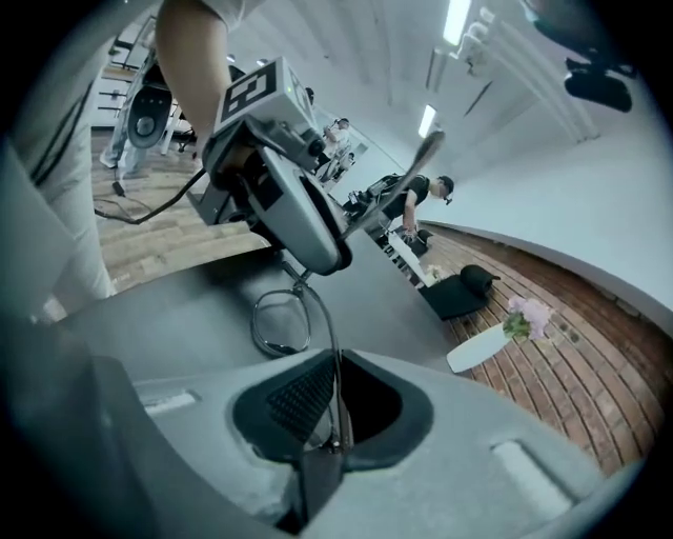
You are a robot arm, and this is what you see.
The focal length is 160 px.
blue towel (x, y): not visible
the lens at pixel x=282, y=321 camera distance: 129 mm
